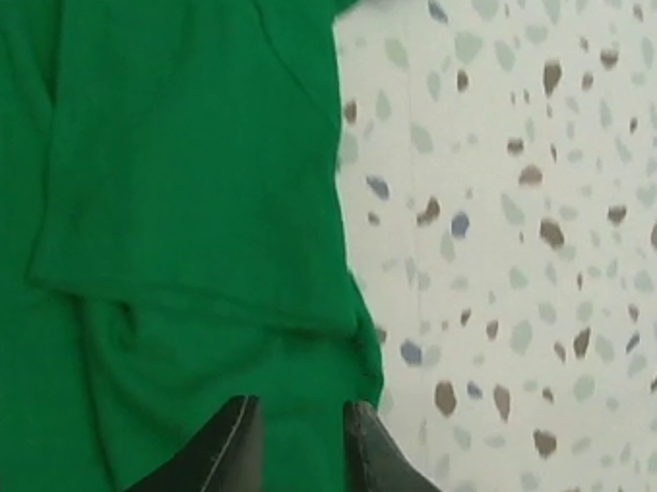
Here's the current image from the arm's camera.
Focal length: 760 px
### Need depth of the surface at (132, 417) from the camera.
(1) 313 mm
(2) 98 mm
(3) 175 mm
1

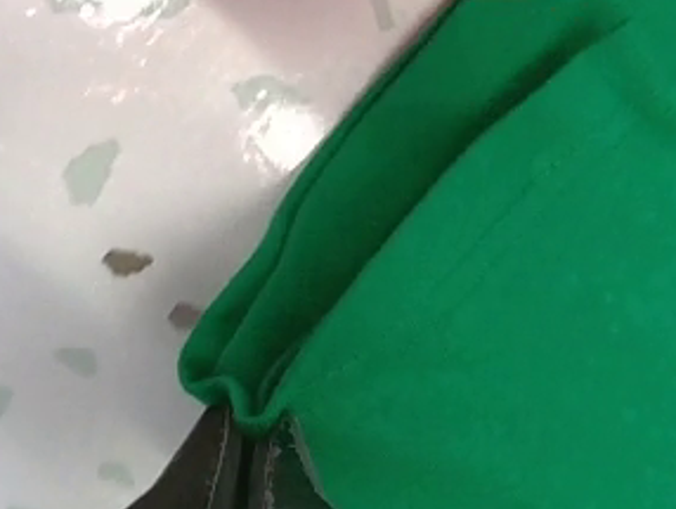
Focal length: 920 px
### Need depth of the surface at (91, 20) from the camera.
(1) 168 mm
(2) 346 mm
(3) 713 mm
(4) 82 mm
1

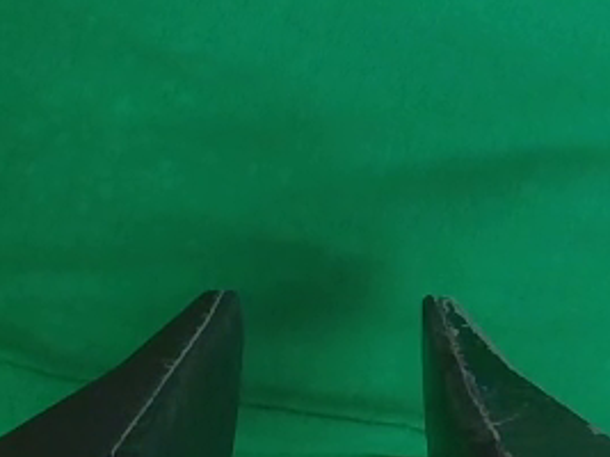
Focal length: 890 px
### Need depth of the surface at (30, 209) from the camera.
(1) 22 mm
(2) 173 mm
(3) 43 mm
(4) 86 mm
2

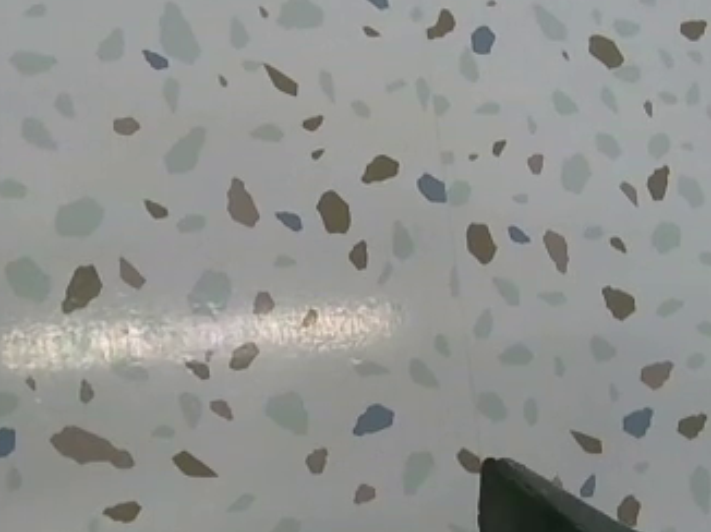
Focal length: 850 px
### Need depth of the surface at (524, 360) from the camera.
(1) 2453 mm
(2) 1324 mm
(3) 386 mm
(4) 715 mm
3

